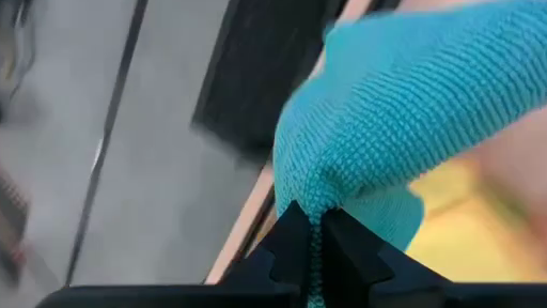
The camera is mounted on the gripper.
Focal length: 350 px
(1) Do you see a teal microfiber towel anywhere? True or false?
Solution: true
(2) From this vantage point, how far off is point (286, 64)? Answer in cm.
Solution: about 66.3 cm
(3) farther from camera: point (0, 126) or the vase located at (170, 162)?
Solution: I can't spot any vase.
(4) Estimate how far from the lens point (153, 233) is. Answer in cm.
Solution: about 187.6 cm
